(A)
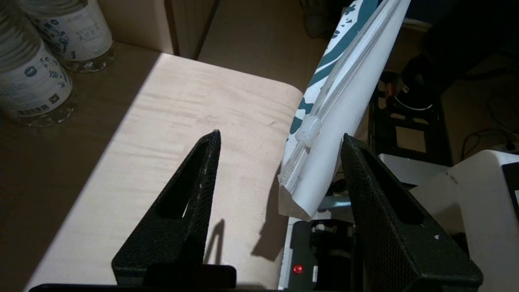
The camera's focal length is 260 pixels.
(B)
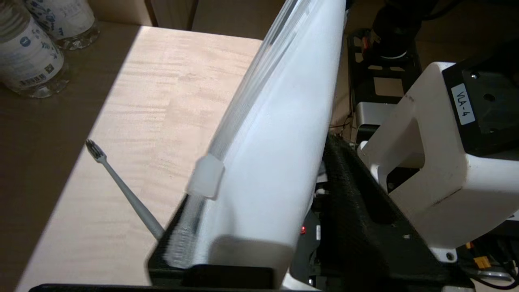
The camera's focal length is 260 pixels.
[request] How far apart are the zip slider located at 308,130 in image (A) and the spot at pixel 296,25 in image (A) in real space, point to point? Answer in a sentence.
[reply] From the zip slider located at 308,130 in image (A) to the spot at pixel 296,25 in image (A) it is 159.4 centimeters.
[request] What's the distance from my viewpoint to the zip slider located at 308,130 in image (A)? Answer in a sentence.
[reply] Seen from the camera, the zip slider located at 308,130 in image (A) lies at a depth of 16.6 centimeters.
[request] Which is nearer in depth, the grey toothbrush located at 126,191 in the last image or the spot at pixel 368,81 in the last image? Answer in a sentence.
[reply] Between the grey toothbrush located at 126,191 in the last image and the spot at pixel 368,81 in the last image, the lens is nearest to the grey toothbrush located at 126,191 in the last image.
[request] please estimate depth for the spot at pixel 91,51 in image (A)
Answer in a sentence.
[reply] The range from the camera to the spot at pixel 91,51 in image (A) is 30.1 centimeters.
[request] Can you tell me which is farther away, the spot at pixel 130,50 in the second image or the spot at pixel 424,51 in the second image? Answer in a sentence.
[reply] Of the spot at pixel 130,50 in the second image and the spot at pixel 424,51 in the second image, the one with the larger depth is the spot at pixel 424,51 in the second image.
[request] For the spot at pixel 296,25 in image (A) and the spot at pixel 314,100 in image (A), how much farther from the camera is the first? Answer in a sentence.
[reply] The distance from the camera to the spot at pixel 296,25 in image (A) exceeds that to the spot at pixel 314,100 in image (A) by 138.5 centimeters.
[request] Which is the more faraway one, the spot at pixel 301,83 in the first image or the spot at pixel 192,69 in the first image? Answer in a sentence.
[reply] From the camera's viewpoint, the farther of the spot at pixel 301,83 in the first image and the spot at pixel 192,69 in the first image is the spot at pixel 301,83 in the first image.
